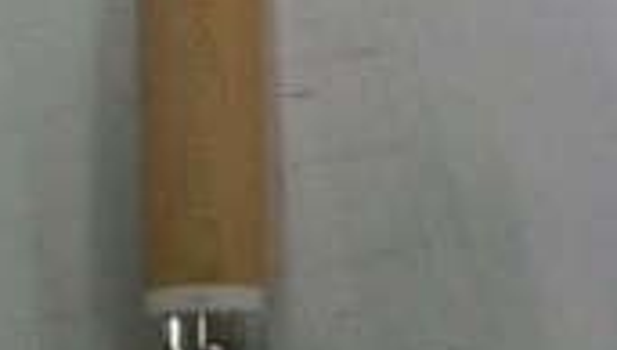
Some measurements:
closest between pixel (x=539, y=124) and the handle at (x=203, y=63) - The handle at (x=203, y=63).
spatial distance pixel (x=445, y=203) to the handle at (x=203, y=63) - 52 mm.
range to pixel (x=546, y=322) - 147 mm.
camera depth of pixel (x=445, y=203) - 150 mm.
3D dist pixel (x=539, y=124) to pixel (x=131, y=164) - 77 mm.
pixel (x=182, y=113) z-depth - 132 mm.
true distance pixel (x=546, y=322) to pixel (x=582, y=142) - 34 mm.
